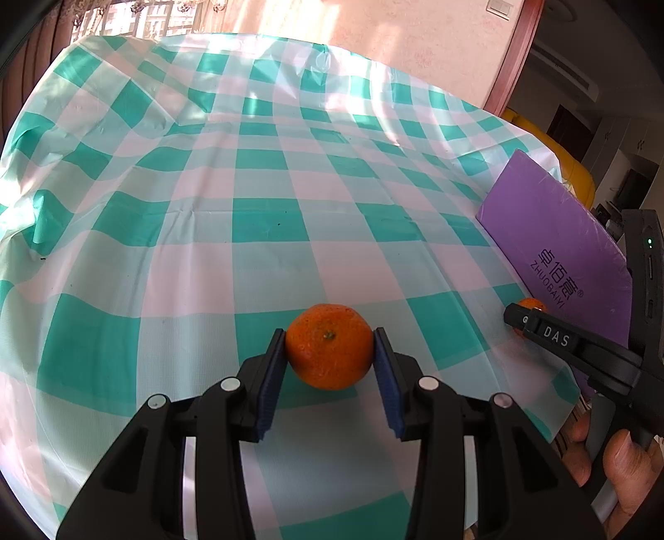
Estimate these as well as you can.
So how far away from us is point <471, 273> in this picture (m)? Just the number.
0.216
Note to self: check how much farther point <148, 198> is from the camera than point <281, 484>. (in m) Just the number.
0.093
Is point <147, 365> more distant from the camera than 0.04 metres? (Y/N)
Y
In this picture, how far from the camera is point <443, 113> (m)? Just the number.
0.517
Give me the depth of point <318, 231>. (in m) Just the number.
0.196
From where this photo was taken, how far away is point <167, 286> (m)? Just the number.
0.130
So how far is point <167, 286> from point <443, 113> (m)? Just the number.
0.688
